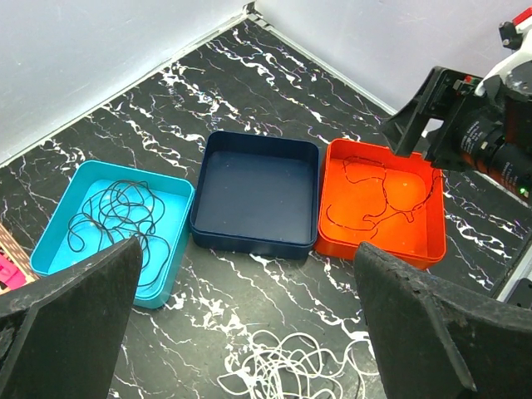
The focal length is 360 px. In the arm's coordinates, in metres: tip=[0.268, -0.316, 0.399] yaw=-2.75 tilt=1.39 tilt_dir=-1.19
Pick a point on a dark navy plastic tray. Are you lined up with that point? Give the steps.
Dark navy plastic tray: at (255, 204)
Going straight down, the gripper lands at: (229, 356)
Offset right in the image ≈ 0.036 m
Offset up in the image ≈ 0.232 m
Image right, in the arm's axes = (cos(yaw), sin(yaw)) = (cos(-2.75), sin(-2.75)) = (-0.924, -0.382)
Image up, in the arm's axes = (-sin(yaw), cos(yaw)) = (0.382, -0.924)
Move = offset right · image right + offset up · image up = 0.036 · (-0.924, -0.382) + 0.232 · (0.382, -0.924) = (0.055, -0.228) m
New position = tip + move = (0.268, -0.316) + (0.055, -0.228) = (0.323, -0.544) m
Distance to move = √(0.055² + (-0.228)²) = 0.235 m
Lined up (within 0.02 m)? 0.235 ≥ 0.02, so no
